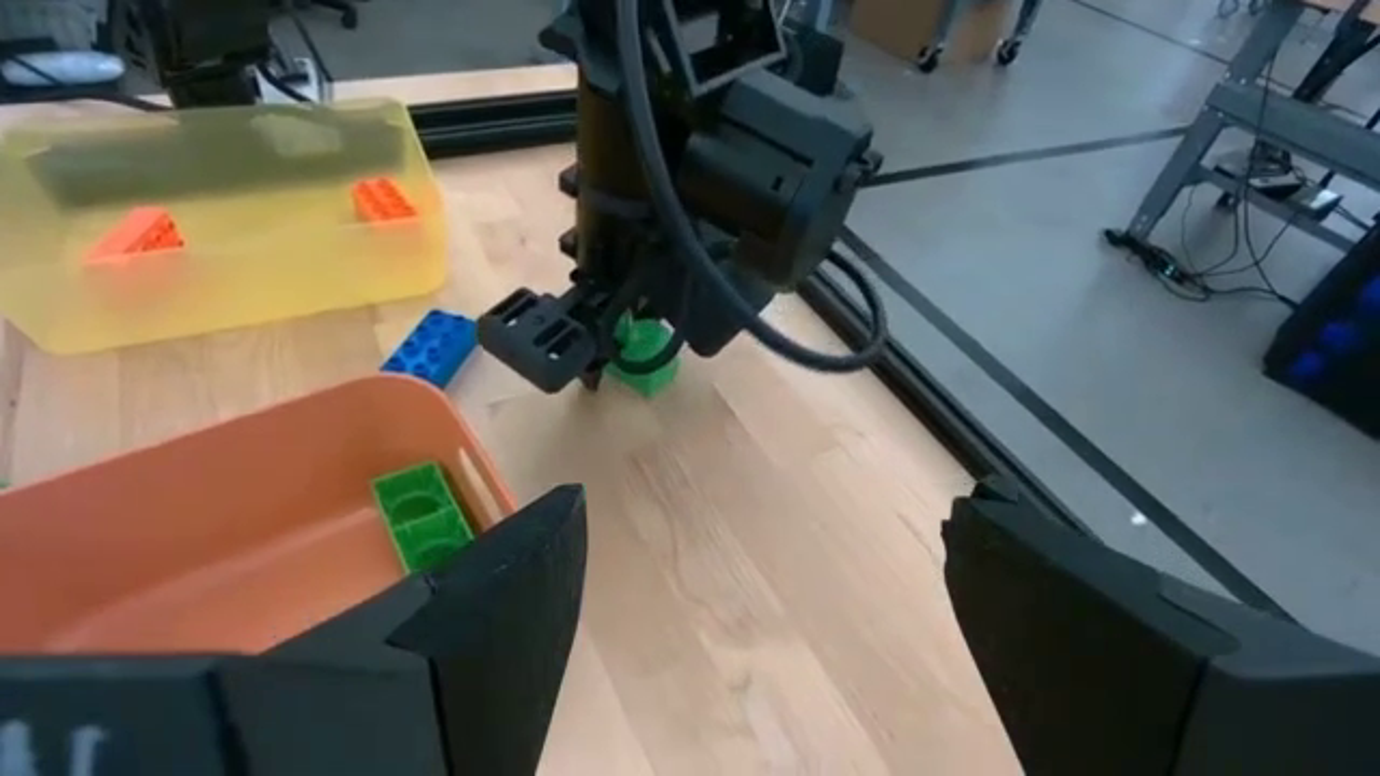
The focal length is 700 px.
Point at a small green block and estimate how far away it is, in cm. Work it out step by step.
Location: (428, 529)
Opposite edges: (392, 529), (457, 500)
Span in the image = √((457 − 392)² + (529 − 500)²) = 71 px
Real span ≈ 3.2 cm
Depth = focal length × real span / span in the image = 700 × 3.2 / 71 = 31.5 cm
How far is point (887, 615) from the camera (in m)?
0.355
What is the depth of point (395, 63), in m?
2.586
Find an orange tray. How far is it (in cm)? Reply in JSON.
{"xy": [203, 542], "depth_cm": 30.7}
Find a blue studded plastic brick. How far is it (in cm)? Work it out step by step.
Location: (434, 352)
Opposite edges: (410, 333), (458, 367)
Span in the image = √((458 − 410)² + (367 − 333)²) = 59 px
Real span ≈ 3.5 cm
Depth = focal length × real span / span in the image = 700 × 3.5 / 59 = 41.5 cm
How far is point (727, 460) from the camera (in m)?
0.416
